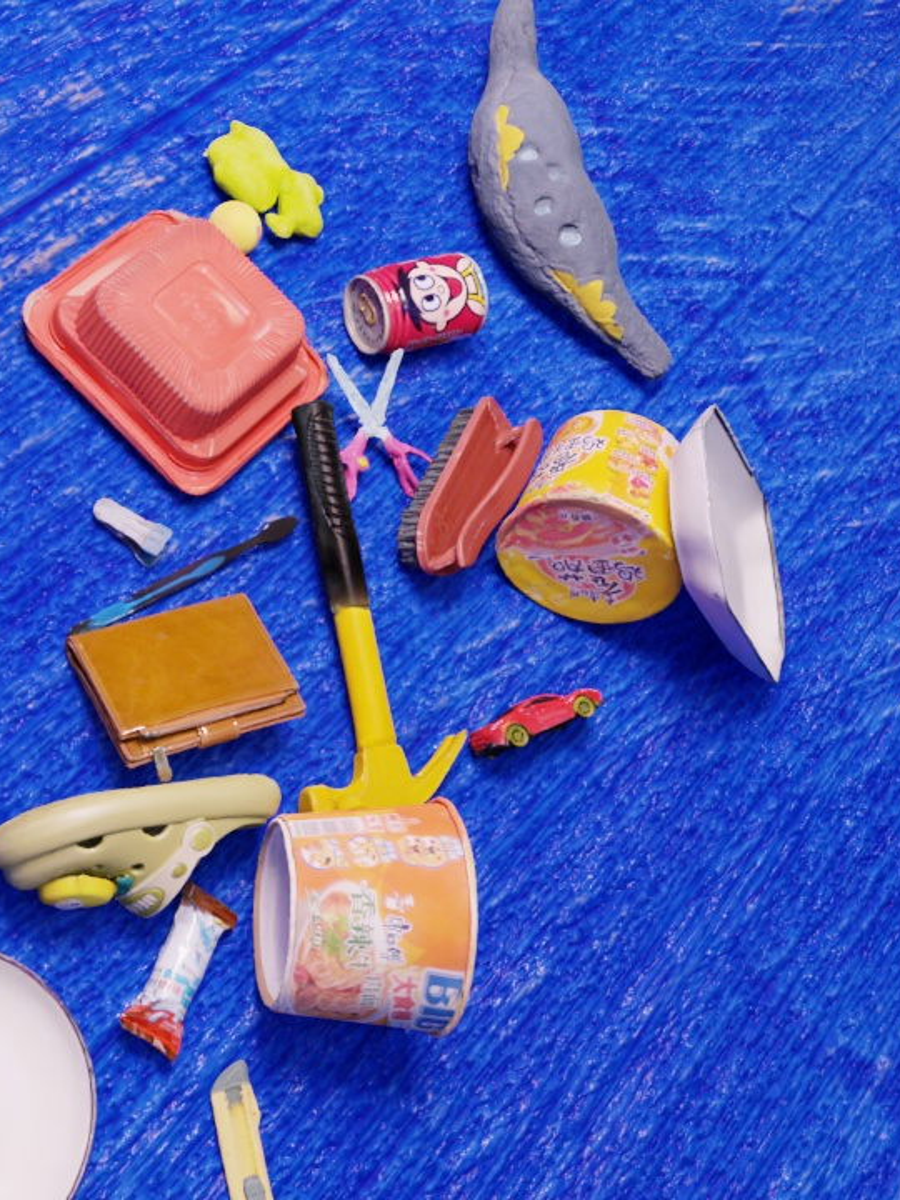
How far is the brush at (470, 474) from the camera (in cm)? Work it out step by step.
Edges: (495, 400), (407, 565)
Actual size across the line of sight ≈ 13.7 cm
Size in the image = √((495 - 407)² + (565 - 400)²) = 187 px
Focal length ≈ 1530 px
Distance from the camera = focal length · actual size / size in the image = 1530 · 13.7 / 187 = 112.1 cm
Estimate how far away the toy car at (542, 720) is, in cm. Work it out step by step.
Edges: (468, 747), (597, 690)
Actual size across the line of sight ≈ 10.2 cm
Size in the image = √((597 - 468)² + (747 - 690)²) = 141 px
Distance from the camera = focal length · actual size / size in the image = 1530 · 10.2 / 141 = 110.7 cm
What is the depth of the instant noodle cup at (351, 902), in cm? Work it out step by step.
Edges: (436, 797), (436, 1036)
Actual size across the line of sight ≈ 15.0 cm
Size in the image = 1036 - 797 = 239 px
Distance from the camera = focal length · actual size / size in the image = 1530 · 15.0 / 239 = 96.0 cm
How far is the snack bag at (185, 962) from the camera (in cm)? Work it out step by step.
Edges: (217, 899), (145, 1040)
Actual size across the line of sight ≈ 10.0 cm
Size in the image = √((217 - 145)² + (1040 - 899)²) = 158 px
Distance from the camera = focal length · actual size / size in the image = 1530 · 10.0 / 158 = 96.8 cm
